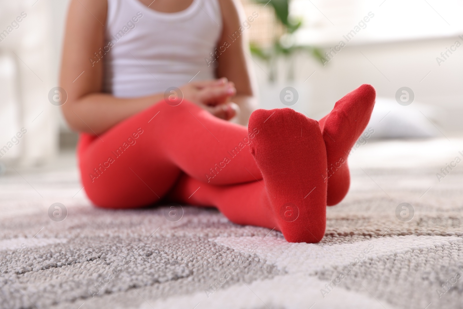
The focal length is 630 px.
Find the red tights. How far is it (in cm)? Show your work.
Position in the image: (214, 166)
Endpoints: (77, 150), (339, 173)
Size in pixels = √((339 - 77)² + (173 - 150)²) = 263 px
True size ≈ 40.0 cm
Distance from the camera = focal length · true size / size in pixels = 630 · 40.0 / 263 = 95.8 cm
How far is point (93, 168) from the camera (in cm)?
113.4
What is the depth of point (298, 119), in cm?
80.5
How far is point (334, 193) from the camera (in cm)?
89.6
